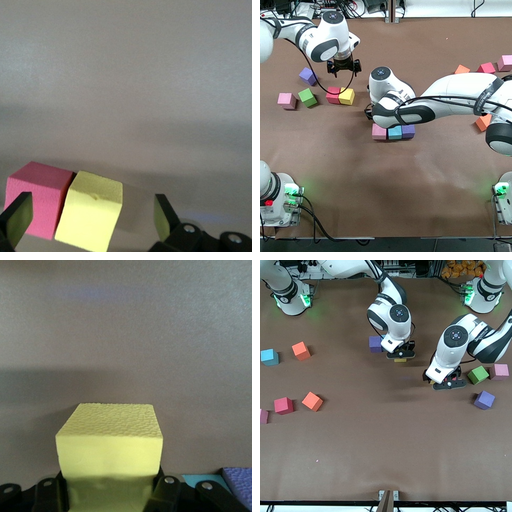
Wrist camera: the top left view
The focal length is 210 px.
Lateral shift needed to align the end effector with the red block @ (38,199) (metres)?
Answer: Approximately 0.063 m to the left.
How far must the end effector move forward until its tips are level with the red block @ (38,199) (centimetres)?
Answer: 5.4 cm along the approach axis.
